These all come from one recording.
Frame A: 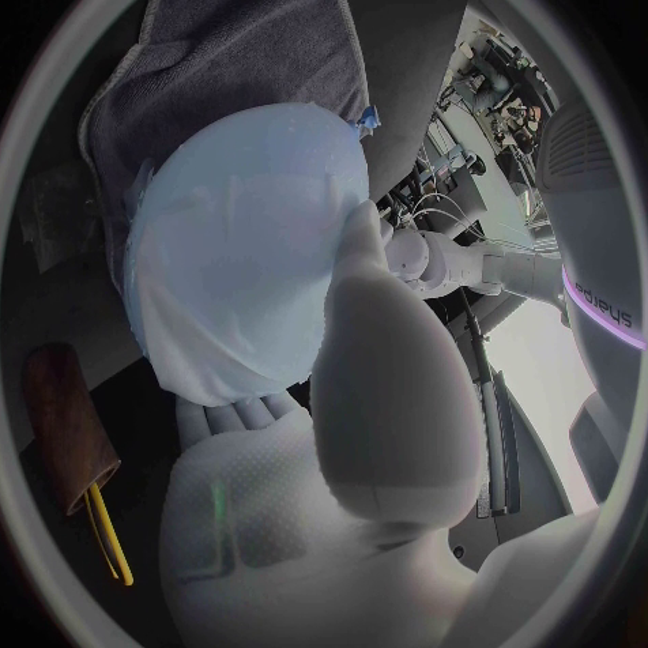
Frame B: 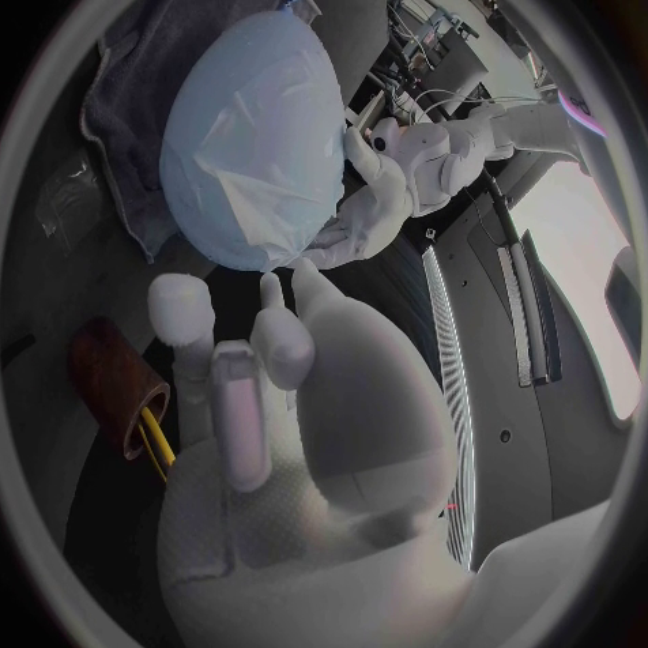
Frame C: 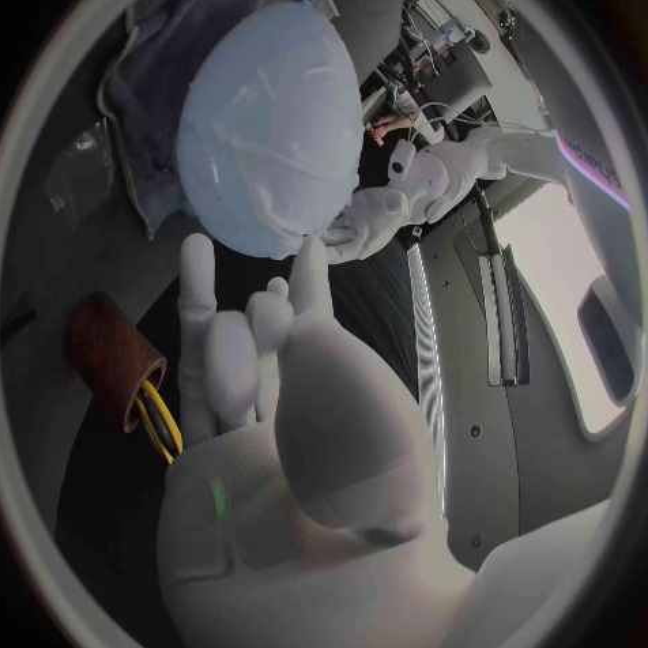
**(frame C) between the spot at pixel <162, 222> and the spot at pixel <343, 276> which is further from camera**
the spot at pixel <343, 276>

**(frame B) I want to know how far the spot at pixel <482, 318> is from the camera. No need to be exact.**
124 centimetres

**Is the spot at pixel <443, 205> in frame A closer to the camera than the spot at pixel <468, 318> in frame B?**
yep

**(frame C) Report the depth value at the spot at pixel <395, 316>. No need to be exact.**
150 centimetres

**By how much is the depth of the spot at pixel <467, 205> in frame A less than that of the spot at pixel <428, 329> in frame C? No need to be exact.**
69 centimetres

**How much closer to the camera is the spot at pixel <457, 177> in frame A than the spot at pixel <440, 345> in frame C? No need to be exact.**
55 centimetres

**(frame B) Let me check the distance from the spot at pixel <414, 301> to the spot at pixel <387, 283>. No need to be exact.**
37 centimetres

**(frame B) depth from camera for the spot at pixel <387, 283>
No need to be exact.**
141 centimetres

